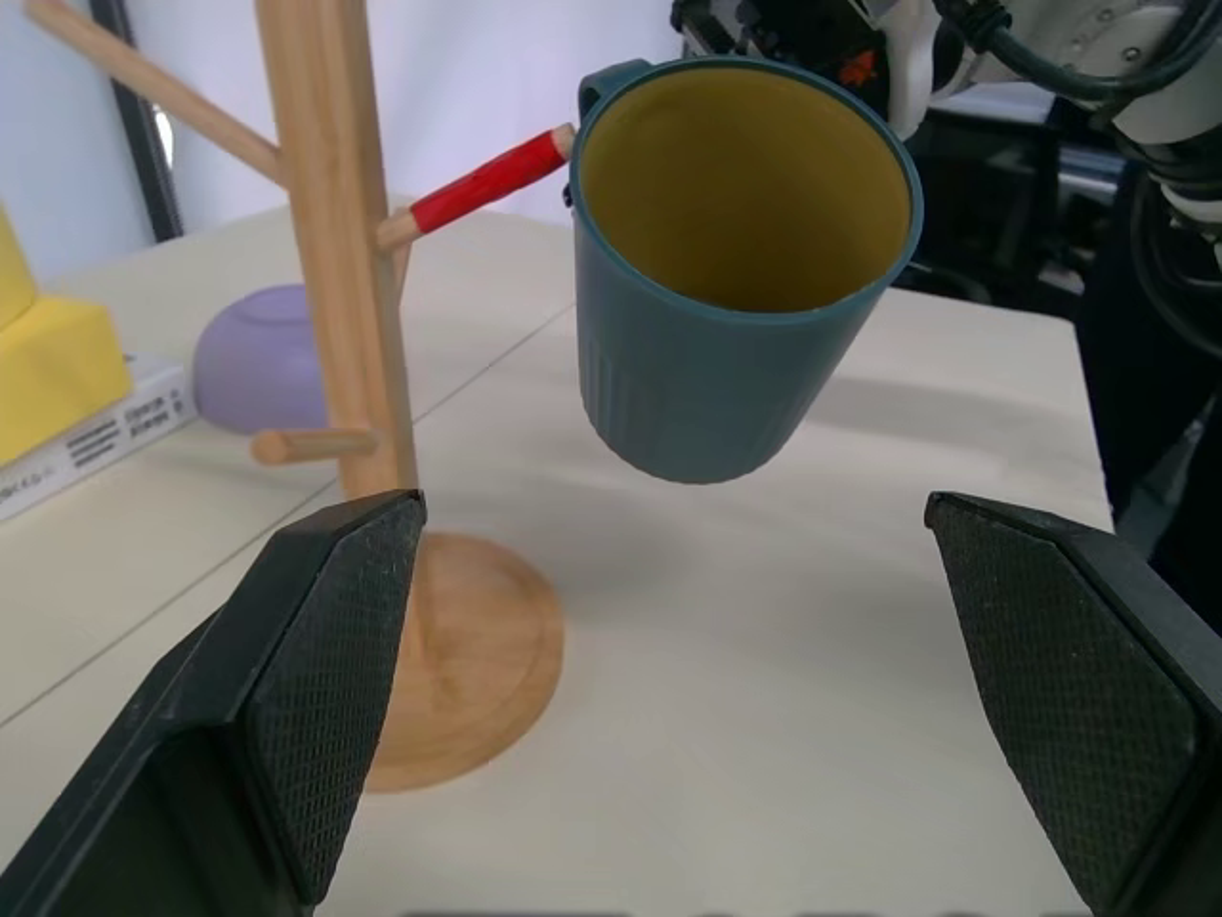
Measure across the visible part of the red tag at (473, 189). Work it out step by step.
Physical span ~ 4.4 cm
Opposite edges: (413, 220), (558, 148)
Apparent span = sqrt((558 - 413)**2 + (220 - 148)**2) = 162 px
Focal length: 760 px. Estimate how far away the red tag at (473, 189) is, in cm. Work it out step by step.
Depth = focal length * physical span / apparent span = 760 * 4.4 / 162 = 20.6 cm
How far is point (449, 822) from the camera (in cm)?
24.6
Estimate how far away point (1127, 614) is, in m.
0.066
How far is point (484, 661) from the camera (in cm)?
29.1
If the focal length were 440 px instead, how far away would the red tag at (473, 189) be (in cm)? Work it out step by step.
Depth = focal length * physical span / apparent span = 440 * 4.4 / 162 = 12.0 cm
